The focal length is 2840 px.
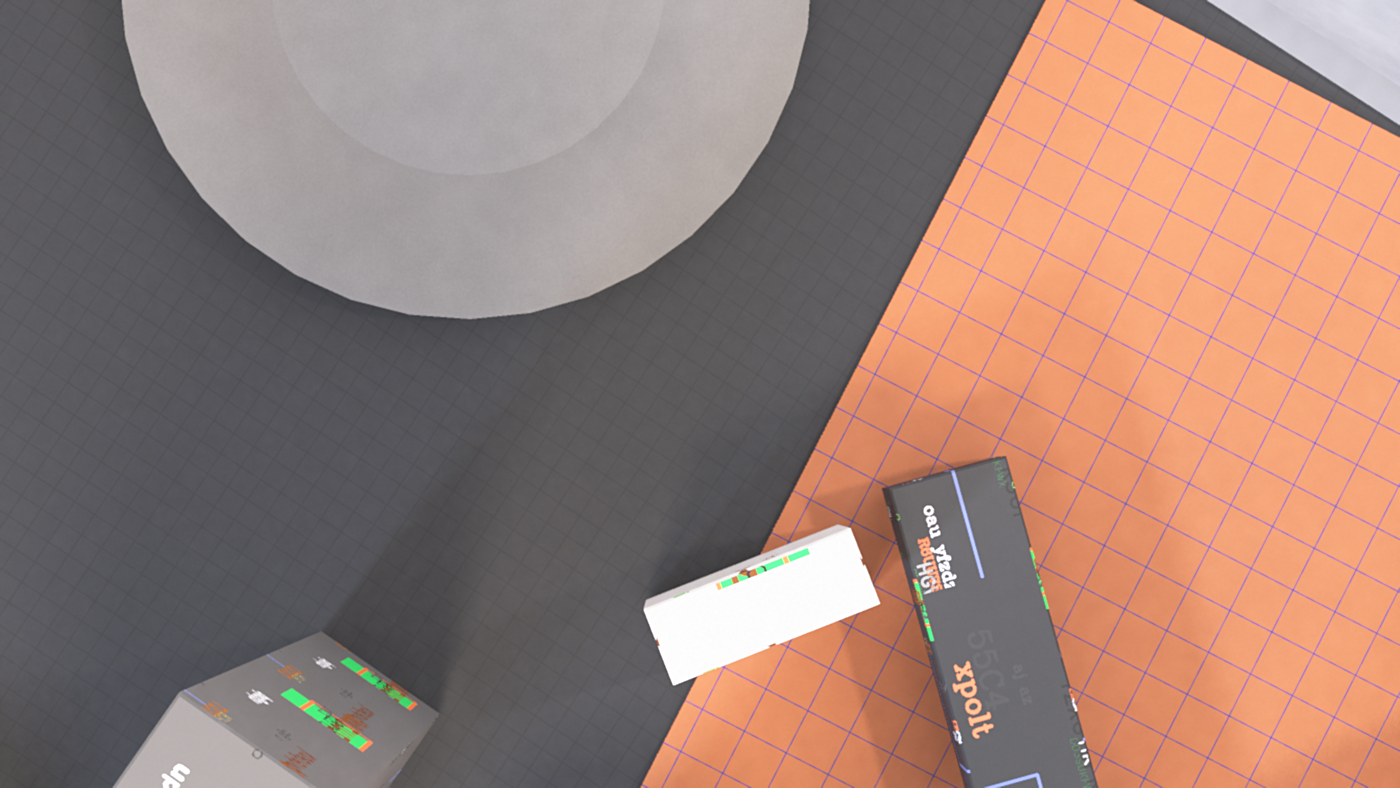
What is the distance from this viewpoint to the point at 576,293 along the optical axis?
1.005m

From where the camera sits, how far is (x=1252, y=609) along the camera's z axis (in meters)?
1.016

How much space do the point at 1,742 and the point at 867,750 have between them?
0.309 metres

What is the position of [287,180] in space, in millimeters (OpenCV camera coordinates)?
(-146, -76, 1009)

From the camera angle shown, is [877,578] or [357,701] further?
[877,578]

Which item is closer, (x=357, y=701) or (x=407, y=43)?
(x=357, y=701)

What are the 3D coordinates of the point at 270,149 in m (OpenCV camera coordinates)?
(-0.153, -0.087, 1.009)

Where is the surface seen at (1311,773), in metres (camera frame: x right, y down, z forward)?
(0.218, 0.135, 1.014)

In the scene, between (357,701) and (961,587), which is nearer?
(357,701)

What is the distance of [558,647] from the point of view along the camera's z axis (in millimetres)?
1016

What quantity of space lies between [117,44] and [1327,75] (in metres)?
0.952

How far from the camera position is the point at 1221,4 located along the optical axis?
1.760 m

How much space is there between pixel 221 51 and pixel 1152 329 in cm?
34.7

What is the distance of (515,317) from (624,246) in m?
0.048

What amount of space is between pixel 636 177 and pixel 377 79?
10.0cm

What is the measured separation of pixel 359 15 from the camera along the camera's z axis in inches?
40.08

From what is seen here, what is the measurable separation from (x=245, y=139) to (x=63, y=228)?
0.074 m

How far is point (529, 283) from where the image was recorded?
1006mm

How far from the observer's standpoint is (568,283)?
1005 mm

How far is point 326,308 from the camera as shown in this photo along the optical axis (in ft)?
3.342

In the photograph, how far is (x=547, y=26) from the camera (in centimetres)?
101.8
